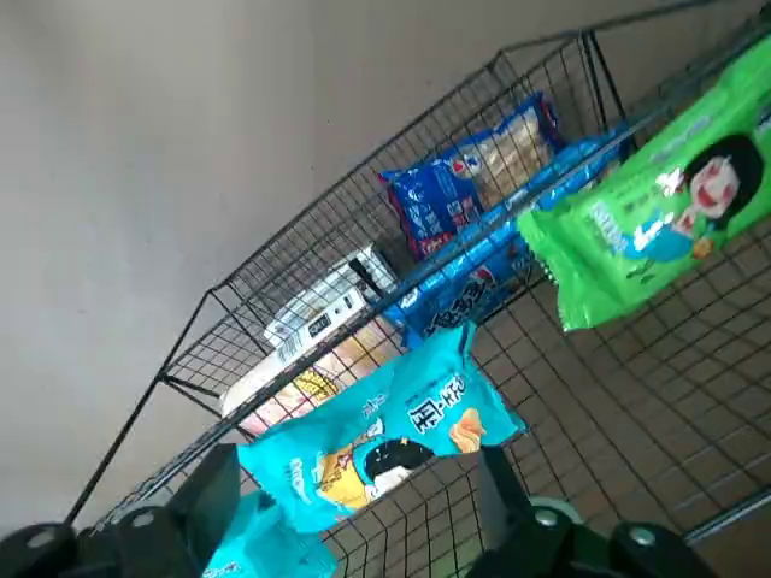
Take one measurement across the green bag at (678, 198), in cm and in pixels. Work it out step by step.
True size: about 4.5 cm
Opposite edges: (642, 149), (714, 247)
Size in pixels = sqrt((714 - 642)^2 + (247 - 149)^2) = 122 px
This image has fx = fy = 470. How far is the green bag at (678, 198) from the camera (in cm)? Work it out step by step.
Distance from the camera = focal length * true size / size in pixels = 470 * 4.5 / 122 = 17.3 cm
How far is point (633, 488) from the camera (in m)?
0.593
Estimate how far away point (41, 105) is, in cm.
54.5
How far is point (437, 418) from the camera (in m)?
0.176
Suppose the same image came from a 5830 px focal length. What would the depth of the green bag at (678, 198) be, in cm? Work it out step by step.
Distance from the camera = focal length * true size / size in pixels = 5830 * 4.5 / 122 = 215.0 cm
